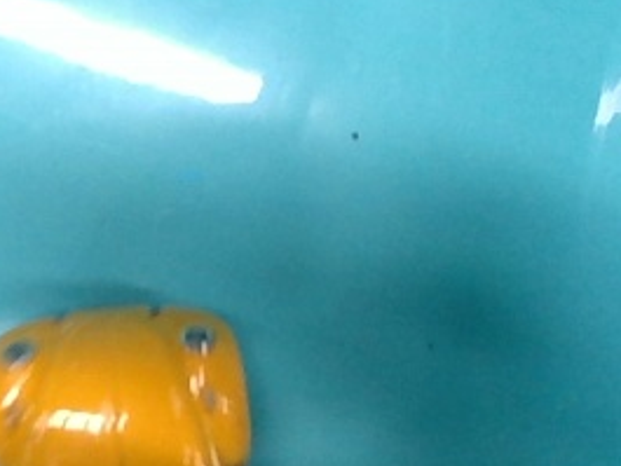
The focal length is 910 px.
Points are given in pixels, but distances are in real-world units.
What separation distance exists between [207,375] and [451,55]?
0.079m

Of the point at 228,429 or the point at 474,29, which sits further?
the point at 474,29

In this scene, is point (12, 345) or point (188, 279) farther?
point (188, 279)

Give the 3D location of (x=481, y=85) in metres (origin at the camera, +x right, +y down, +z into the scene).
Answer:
(0.032, -0.028, 0.184)

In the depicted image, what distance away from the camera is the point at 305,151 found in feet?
0.594

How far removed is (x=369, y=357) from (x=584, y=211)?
0.169 feet

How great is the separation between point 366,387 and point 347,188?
41 millimetres

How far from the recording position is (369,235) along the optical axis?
7.25 inches

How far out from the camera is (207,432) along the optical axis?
14.9cm

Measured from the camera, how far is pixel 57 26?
171mm

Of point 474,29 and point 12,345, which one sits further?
point 474,29

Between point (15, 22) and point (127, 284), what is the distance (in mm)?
55

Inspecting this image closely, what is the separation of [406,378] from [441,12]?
72 millimetres

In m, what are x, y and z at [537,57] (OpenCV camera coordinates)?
(0.043, -0.034, 0.185)

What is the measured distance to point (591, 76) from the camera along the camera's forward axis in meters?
0.187

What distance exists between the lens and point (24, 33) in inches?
6.71

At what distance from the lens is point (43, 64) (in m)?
0.172

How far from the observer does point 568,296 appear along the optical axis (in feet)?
0.628

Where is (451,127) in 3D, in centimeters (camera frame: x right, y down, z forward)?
(2.7, -2.0, 18.4)

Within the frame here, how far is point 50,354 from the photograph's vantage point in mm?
150

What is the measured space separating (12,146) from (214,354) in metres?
0.058
